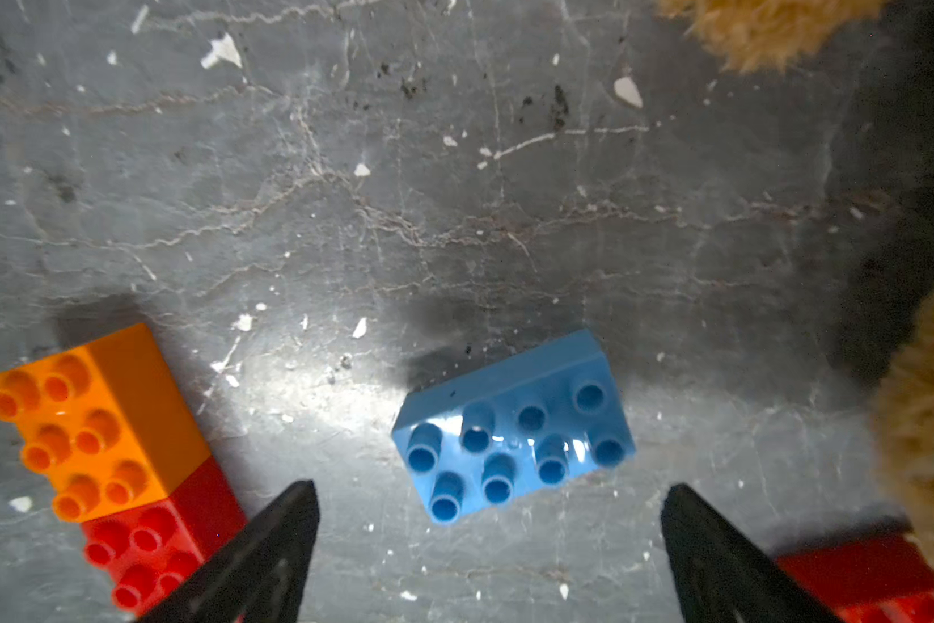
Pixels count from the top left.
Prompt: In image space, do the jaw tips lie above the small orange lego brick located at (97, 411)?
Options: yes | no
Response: no

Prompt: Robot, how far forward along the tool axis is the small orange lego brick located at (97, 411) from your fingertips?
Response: 1.8cm

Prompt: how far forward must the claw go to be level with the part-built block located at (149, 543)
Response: 0.9cm

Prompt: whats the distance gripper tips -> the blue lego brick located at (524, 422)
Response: 1.9cm

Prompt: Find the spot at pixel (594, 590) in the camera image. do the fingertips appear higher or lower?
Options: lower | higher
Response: higher

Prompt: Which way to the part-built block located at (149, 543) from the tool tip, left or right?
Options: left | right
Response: left

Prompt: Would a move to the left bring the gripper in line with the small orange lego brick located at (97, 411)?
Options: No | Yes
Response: Yes

